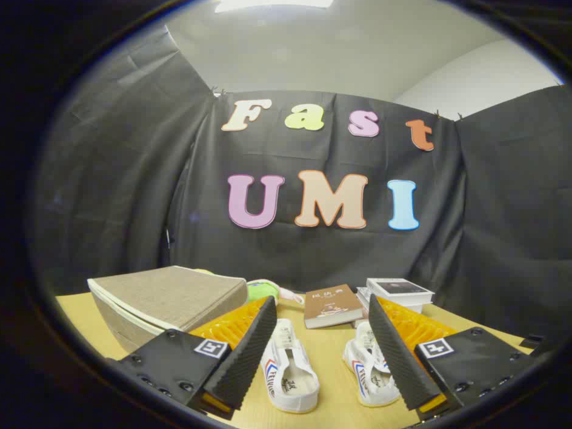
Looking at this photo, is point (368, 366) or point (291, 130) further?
point (291, 130)

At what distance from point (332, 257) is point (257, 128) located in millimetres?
962

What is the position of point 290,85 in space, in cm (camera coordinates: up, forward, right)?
(131.5, 142.5, -4.3)

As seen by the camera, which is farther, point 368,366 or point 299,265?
point 299,265

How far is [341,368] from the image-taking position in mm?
276

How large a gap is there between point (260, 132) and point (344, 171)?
56.7 centimetres

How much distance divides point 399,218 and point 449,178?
473 millimetres

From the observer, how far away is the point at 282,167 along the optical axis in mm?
1052

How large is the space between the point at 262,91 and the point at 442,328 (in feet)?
5.173

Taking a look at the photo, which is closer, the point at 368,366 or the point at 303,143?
the point at 368,366

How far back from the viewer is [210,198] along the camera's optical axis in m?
1.056

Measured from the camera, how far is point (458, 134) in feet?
3.048

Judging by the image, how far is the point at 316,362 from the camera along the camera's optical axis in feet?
1.020

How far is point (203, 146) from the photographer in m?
1.091

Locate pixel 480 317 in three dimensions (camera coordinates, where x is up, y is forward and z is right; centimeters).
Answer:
(-63.4, 50.6, 97.0)

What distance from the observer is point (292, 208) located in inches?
40.02

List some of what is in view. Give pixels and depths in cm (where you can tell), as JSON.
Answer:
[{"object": "storage box", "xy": [171, 302]}, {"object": "counter", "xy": [335, 383]}, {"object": "brown book", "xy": [331, 305], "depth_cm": 54.1}]

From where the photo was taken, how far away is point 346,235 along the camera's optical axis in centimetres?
97.4
